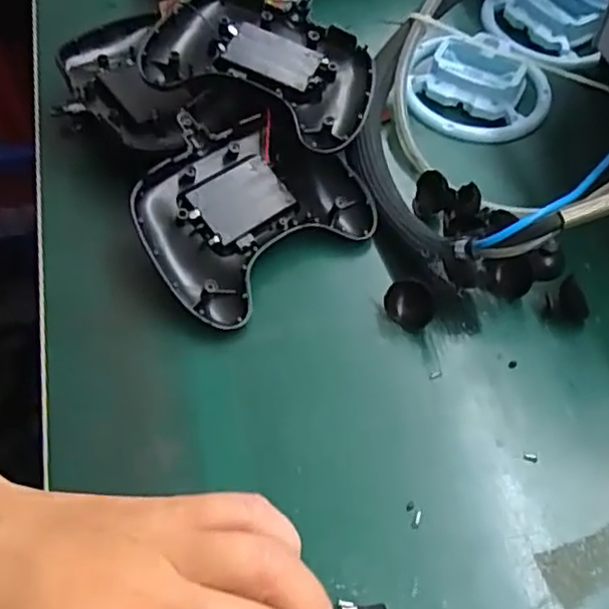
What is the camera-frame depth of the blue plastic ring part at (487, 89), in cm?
44.9
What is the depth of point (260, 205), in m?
0.36
